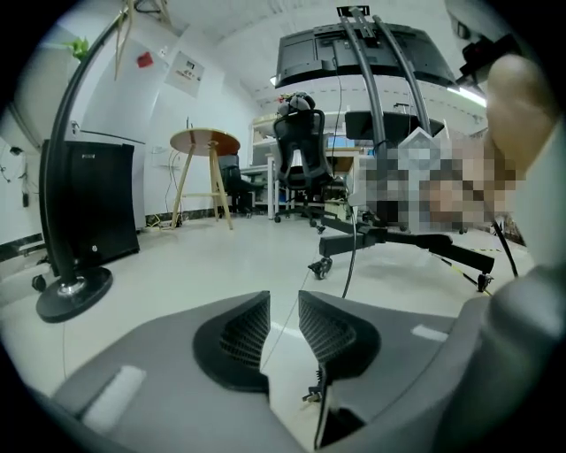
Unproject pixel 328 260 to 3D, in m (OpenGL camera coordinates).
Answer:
(0.132, -0.092, -0.353)

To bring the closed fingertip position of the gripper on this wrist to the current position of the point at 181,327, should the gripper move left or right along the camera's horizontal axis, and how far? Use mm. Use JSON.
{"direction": "left", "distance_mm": 58}

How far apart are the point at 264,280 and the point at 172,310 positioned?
23.8 centimetres

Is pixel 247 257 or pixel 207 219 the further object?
pixel 207 219

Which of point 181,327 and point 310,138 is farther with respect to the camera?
point 310,138

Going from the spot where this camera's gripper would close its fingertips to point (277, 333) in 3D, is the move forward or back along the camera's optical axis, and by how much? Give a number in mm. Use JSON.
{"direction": "forward", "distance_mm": 83}

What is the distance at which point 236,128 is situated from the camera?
2053mm

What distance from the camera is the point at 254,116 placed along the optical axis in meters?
2.510

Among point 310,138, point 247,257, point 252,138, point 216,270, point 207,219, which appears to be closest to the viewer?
point 216,270

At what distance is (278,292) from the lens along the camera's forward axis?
0.306 m

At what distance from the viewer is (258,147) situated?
251.0 centimetres

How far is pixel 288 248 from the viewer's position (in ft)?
2.042

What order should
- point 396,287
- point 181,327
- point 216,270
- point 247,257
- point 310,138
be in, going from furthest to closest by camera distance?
1. point 310,138
2. point 247,257
3. point 216,270
4. point 396,287
5. point 181,327

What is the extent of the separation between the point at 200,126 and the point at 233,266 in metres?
1.876

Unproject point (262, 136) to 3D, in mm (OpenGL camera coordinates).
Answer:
(-396, 1928, -2492)

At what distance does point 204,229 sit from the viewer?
0.982 metres

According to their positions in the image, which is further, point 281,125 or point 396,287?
point 281,125

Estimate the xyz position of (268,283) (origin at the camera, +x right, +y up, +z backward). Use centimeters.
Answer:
(-3.4, -15.1, -34.2)

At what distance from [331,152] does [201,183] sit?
5.109ft

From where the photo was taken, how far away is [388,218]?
217 mm

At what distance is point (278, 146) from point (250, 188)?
671 millimetres

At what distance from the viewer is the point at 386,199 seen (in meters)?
0.202

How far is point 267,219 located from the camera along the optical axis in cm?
153.5

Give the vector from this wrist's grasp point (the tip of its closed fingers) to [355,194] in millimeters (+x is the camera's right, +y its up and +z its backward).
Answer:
(140, 119, -129)

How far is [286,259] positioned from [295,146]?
3.482 ft

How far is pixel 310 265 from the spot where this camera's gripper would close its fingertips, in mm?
250
